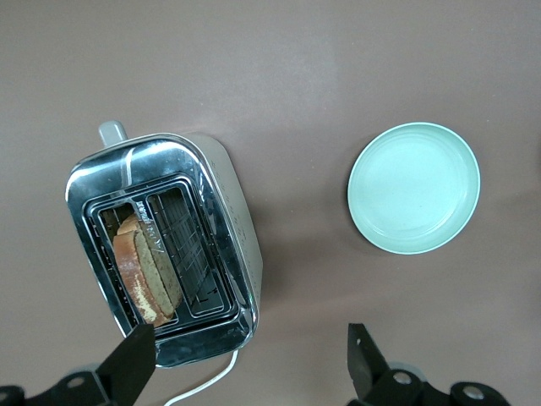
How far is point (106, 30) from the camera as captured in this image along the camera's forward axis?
45.8cm

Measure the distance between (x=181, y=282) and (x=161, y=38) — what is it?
34.3cm

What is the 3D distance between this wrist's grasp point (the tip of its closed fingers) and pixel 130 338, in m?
0.058

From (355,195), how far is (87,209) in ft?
1.168

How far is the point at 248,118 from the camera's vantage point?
0.485 m

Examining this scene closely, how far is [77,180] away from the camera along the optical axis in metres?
0.317

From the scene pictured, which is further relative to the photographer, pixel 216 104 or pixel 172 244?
pixel 216 104

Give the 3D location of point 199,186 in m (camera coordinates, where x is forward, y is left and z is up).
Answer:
(0.321, 0.073, 0.020)

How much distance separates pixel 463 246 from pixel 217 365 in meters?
0.463

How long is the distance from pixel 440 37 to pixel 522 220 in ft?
1.031

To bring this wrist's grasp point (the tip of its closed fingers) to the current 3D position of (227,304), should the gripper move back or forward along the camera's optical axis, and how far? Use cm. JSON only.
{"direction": "forward", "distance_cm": 18.7}

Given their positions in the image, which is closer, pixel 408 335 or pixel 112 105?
pixel 112 105

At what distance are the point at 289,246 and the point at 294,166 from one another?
5.07 inches

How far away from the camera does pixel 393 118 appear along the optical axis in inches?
19.17

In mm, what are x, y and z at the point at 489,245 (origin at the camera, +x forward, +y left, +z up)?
(530, -353, -64)

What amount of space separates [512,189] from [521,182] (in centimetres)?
1.8

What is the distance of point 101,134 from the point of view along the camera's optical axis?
36.0 centimetres

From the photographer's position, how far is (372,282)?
0.542m

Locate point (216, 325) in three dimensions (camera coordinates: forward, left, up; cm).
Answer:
(35.4, 6.1, -12.8)

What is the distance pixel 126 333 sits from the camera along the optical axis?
1.149 feet

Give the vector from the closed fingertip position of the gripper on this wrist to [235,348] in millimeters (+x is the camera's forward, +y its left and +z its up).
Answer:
(196, 32, -94)

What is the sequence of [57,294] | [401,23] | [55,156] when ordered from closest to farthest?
[401,23] → [55,156] → [57,294]

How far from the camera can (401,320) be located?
557mm

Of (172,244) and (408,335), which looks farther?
(408,335)

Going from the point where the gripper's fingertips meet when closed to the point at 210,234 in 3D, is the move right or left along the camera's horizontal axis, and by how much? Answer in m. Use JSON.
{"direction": "left", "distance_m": 0.054}

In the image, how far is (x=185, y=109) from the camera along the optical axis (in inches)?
18.98

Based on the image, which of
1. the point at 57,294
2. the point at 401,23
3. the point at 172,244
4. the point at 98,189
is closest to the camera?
the point at 98,189
